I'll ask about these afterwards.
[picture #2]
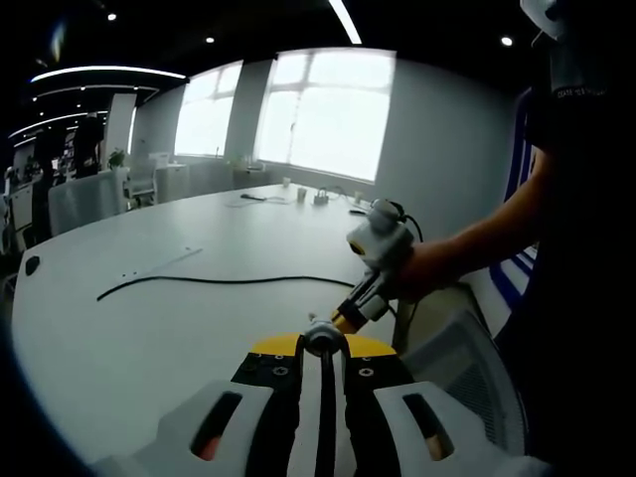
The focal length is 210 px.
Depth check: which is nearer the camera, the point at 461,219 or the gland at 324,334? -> gland at 324,334
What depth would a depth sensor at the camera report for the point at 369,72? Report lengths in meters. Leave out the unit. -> 1.94
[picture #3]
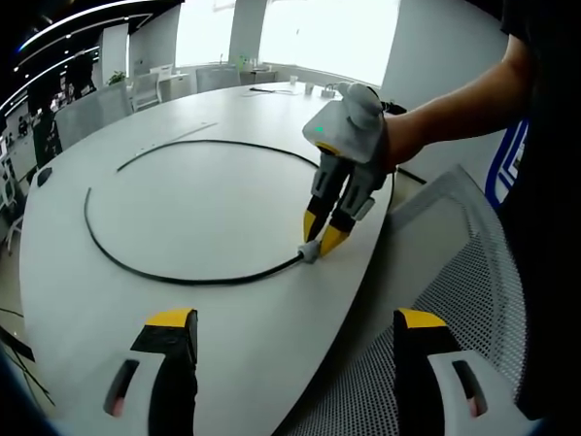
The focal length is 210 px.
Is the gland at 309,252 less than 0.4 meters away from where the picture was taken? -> Yep.
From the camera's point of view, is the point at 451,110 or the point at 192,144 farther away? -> point at 192,144
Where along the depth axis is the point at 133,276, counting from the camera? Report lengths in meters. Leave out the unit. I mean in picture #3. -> 0.20
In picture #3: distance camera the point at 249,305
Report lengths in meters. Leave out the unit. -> 0.21
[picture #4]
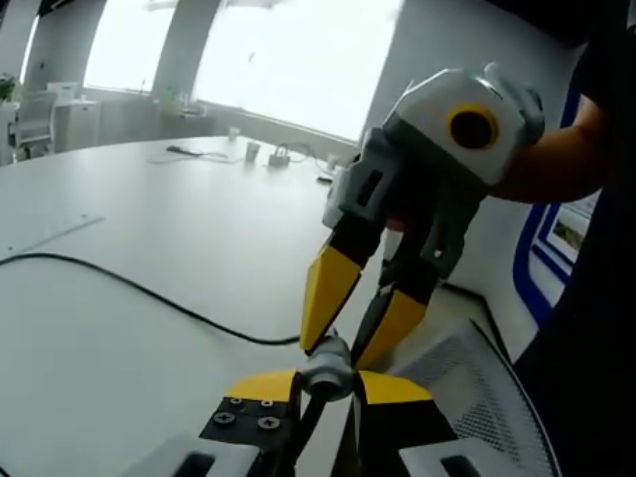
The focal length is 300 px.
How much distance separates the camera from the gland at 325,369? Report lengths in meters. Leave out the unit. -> 0.11
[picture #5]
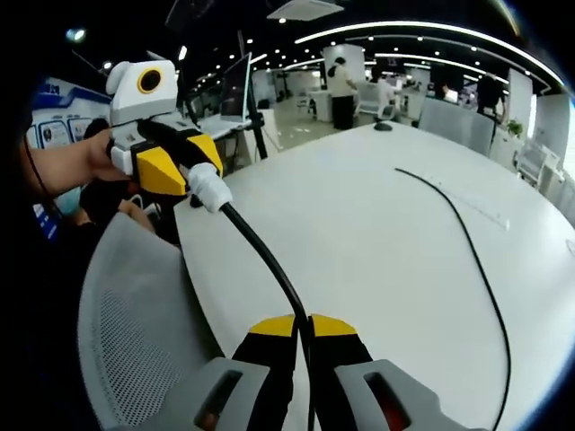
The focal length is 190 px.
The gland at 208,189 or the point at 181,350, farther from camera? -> point at 181,350
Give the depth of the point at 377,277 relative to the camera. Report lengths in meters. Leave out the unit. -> 0.25
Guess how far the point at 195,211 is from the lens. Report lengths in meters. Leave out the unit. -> 0.46
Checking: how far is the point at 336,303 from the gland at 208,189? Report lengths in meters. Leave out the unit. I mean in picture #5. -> 0.21
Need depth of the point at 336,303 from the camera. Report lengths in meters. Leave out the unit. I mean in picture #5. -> 0.23
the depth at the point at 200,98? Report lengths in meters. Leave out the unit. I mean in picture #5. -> 4.09
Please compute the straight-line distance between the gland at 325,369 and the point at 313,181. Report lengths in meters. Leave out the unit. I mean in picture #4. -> 1.27
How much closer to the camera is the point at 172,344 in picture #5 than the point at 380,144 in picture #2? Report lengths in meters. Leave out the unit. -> 2.02
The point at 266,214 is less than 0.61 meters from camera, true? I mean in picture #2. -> Nope.
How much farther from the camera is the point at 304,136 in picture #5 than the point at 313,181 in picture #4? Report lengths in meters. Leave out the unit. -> 1.94
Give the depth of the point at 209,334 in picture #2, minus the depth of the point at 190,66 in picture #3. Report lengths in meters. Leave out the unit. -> -2.57
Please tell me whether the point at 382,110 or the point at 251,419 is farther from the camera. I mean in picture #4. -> point at 382,110
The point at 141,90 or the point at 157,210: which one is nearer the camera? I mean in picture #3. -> point at 157,210
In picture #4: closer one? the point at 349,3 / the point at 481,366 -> point at 481,366
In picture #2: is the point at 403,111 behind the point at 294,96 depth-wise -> Nope.
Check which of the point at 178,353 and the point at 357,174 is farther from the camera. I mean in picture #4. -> point at 178,353
